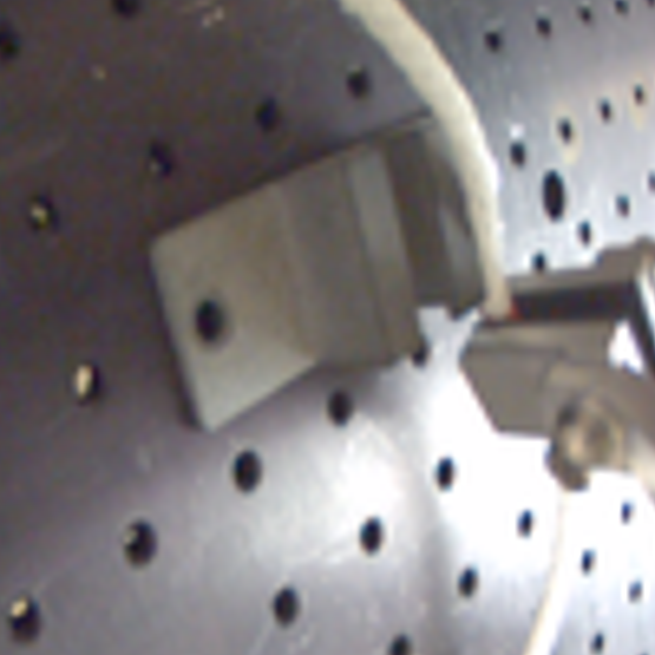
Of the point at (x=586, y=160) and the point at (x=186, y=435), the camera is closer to the point at (x=186, y=435).
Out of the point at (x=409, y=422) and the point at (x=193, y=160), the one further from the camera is the point at (x=409, y=422).
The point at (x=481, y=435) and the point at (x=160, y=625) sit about 88 mm from each other.
